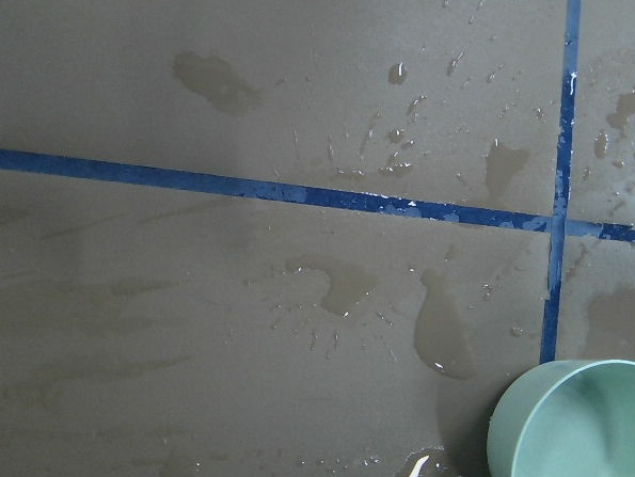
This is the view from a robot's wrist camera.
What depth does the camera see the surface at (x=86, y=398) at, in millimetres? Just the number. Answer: 254
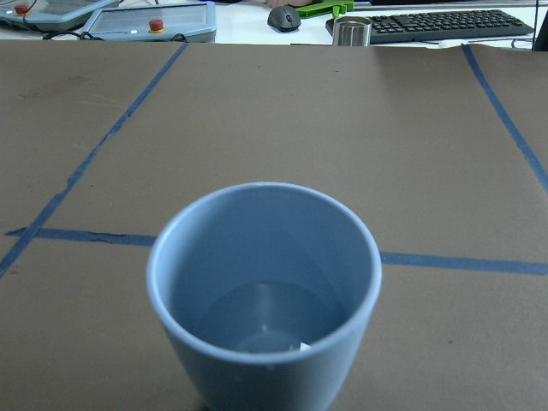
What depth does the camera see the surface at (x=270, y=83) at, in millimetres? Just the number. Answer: 483
